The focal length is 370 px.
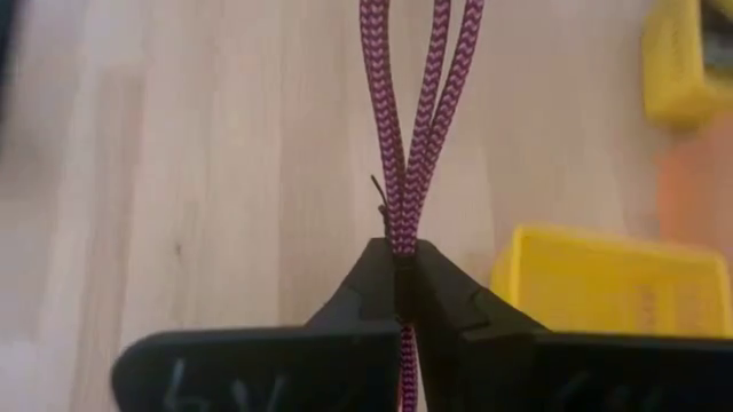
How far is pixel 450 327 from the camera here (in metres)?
0.06

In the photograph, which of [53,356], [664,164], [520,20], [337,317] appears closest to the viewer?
[337,317]

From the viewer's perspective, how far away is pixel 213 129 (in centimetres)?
24.8

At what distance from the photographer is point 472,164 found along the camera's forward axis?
255mm

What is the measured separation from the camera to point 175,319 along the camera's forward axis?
0.22 m

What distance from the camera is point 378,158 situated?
0.25 metres

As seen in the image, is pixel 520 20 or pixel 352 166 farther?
pixel 520 20

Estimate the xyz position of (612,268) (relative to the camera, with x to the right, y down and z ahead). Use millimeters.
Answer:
(145, 37, 217)

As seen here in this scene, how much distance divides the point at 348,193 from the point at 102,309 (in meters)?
0.16

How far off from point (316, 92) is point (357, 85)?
0.097ft

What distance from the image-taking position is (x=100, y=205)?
232mm

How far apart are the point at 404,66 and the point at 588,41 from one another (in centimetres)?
14.6

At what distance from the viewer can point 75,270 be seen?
0.22 metres

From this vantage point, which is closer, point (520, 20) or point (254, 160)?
point (254, 160)

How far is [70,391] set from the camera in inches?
8.16

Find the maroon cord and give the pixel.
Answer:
[384,103]

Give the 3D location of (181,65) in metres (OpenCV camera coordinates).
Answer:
(-0.128, -0.097, 0.257)

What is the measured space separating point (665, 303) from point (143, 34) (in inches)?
15.02
